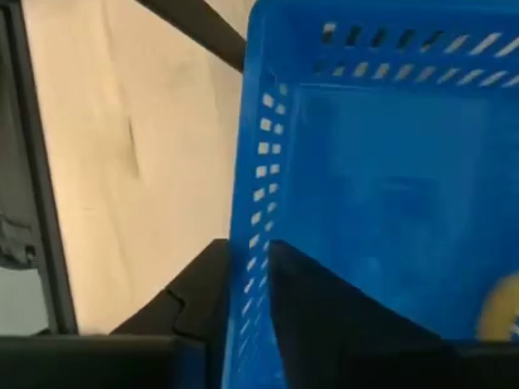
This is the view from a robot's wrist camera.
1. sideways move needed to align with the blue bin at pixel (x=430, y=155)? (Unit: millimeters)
right: 65mm
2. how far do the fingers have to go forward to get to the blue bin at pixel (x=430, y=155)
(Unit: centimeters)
approx. 4.2cm
